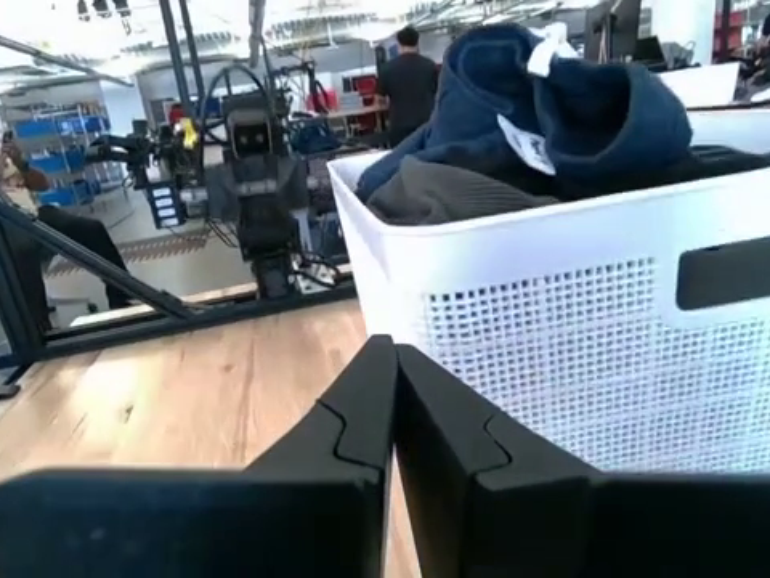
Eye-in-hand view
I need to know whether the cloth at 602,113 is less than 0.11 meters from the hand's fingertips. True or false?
False.
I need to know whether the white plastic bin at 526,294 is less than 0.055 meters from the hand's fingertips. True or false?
False.
